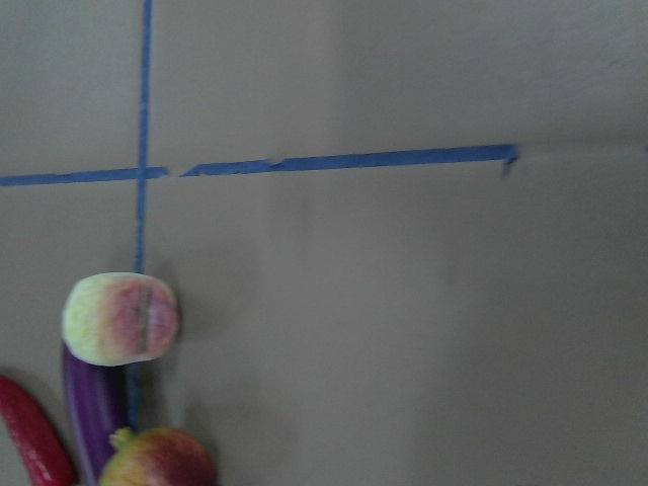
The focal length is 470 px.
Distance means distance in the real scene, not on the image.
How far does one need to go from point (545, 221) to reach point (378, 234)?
0.353 ft

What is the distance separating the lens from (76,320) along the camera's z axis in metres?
0.33

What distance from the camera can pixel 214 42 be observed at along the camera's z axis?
1.299ft

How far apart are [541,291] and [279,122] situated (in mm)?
224

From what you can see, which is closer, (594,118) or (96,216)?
(594,118)

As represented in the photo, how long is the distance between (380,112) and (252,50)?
12.5 cm

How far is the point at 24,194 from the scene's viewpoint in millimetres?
472

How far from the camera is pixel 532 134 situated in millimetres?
298

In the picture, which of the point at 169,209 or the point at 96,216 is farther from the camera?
the point at 96,216

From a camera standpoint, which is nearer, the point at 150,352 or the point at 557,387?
the point at 557,387

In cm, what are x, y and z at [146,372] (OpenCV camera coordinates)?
(-15.3, 11.2, 40.0)

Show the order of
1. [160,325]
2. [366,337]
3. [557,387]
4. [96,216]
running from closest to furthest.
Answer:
[557,387] < [366,337] < [160,325] < [96,216]

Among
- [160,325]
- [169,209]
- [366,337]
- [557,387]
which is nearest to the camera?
[557,387]

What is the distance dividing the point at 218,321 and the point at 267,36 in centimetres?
23.2

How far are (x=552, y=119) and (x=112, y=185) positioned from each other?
363mm

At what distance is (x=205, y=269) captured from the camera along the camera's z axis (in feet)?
1.26

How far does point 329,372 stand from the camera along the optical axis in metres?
0.34

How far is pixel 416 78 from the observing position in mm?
329

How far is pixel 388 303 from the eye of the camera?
12.80 inches

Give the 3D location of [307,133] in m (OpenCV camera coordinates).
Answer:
(-0.014, -0.083, 0.357)

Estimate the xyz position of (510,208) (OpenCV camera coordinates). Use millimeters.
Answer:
(119, -21, 300)

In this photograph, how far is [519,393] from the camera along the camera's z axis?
291 millimetres

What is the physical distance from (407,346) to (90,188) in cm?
32.3
